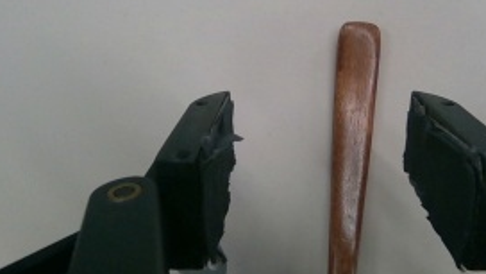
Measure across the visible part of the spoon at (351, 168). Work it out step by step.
Real size ≈ 1.3 cm
Edges: (332, 167), (367, 169)
Apparent size = √((367 - 332)² + (169 - 167)²) = 35 px
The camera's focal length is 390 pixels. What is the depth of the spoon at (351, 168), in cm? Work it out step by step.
Depth = focal length · real size / apparent size = 390 · 1.3 / 35 = 14.5 cm
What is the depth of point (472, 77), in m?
0.15
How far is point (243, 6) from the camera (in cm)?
16.8
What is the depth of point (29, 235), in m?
0.15
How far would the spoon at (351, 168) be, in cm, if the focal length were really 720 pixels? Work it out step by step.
Depth = focal length · real size / apparent size = 720 · 1.3 / 35 = 26.7 cm
